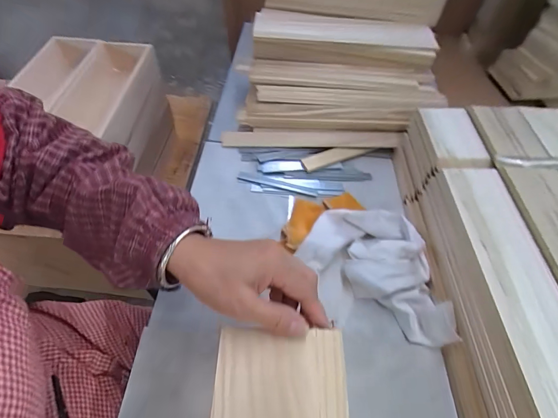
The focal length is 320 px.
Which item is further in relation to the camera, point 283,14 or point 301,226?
point 283,14

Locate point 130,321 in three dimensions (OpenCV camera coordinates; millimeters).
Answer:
(-185, 141, 397)

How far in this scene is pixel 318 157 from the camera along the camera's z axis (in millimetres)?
470

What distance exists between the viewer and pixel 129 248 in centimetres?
25.1

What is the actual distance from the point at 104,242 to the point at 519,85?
731 mm

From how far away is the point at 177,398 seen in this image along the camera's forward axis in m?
0.29

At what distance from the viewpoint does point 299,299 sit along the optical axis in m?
0.27

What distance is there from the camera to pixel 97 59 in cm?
67.7

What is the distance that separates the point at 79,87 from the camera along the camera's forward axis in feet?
2.42

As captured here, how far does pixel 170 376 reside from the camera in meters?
0.30

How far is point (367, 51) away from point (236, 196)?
1.004 ft

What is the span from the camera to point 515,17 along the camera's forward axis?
65.1cm

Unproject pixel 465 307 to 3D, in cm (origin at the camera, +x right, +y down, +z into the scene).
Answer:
(16.9, 9.0, 28.8)

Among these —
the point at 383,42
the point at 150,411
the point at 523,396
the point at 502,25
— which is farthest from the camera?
the point at 502,25

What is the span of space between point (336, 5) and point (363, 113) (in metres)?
0.20

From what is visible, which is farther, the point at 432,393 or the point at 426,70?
the point at 426,70

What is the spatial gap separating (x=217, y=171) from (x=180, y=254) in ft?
0.75

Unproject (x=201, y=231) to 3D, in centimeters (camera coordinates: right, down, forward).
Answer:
(-6.8, 2.0, 27.7)

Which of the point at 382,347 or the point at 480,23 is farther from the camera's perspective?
the point at 480,23

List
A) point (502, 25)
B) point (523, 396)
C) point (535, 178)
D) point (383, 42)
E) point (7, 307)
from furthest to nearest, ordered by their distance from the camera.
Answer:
point (502, 25) > point (383, 42) > point (535, 178) > point (523, 396) > point (7, 307)

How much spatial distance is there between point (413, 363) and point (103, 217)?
32.2 centimetres

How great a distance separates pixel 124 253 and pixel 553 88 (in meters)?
0.72

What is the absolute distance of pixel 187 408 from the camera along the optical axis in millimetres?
286
